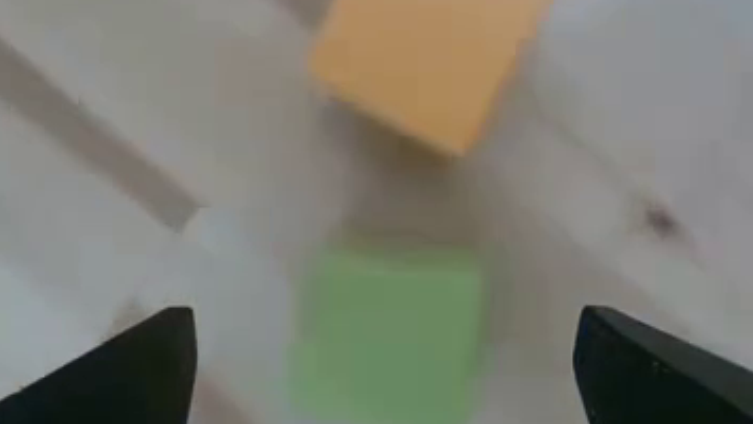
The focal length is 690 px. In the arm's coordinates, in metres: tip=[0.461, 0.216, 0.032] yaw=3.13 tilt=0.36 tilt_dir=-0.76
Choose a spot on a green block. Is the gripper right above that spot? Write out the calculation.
Green block: pixel (384, 352)
Where the gripper would land: (392, 339)
Error right in the picture ≈ -0.001 m
Error up in the picture ≈ -0.002 m
Picture right, in the arm's axes = (cos(yaw), sin(yaw)) = (cos(3.13), sin(3.13)) = (-1.000, 0.012)
Picture up, in the arm's axes = (-sin(yaw), cos(yaw)) = (-0.012, -1.000)
Move = error right × picture right + error up × picture up = -0.001 × (-1.000, 0.012) + (-0.002) × (-0.012, -1.000) = (0.001, 0.002) m
Goal = tip + move = (0.461, 0.216) + (0.001, 0.002) = (0.462, 0.218) m
Distance to move = √(0.001² + 0.002²) = 0.002 m
Lined up (within 0.02 m)? 0.002 < 0.02, so yes
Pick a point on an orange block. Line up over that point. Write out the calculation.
Orange block: pixel (435, 13)
Where the gripper would land: (392, 339)
Error right in the picture ≈ 0.006 m
Error up in the picture ≈ 0.050 m
Picture right, in the arm's axes = (cos(yaw), sin(yaw)) = (cos(3.13), sin(3.13)) = (-1.000, 0.012)
Picture up, in the arm's axes = (-sin(yaw), cos(yaw)) = (-0.012, -1.000)
Move = error right × picture right + error up × picture up = 0.006 × (-1.000, 0.012) + 0.050 × (-0.012, -1.000) = (-0.007, -0.050) m
Goal = tip + move = (0.461, 0.216) + (-0.007, -0.050) = (0.454, 0.166) m
Distance to move = √((-0.007)² + (-0.050)²) = 0.050 m
Lined up before moving (within 0.02 m)? 0.050 ≥ 0.02, so no
